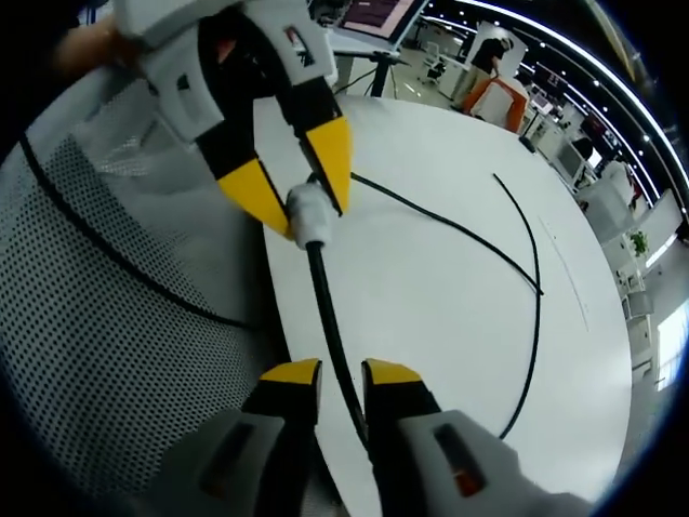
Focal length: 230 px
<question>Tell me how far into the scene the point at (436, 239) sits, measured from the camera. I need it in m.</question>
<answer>0.28</answer>
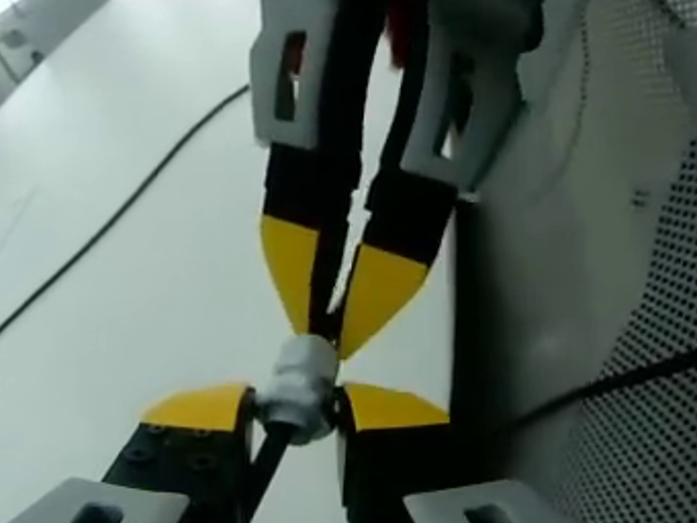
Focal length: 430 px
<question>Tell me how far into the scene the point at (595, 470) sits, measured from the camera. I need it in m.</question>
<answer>0.18</answer>
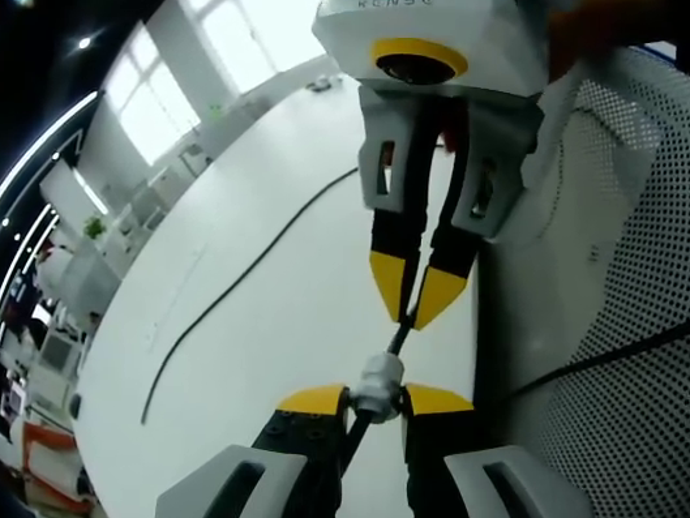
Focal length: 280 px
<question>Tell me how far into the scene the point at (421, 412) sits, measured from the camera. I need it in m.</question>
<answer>0.08</answer>
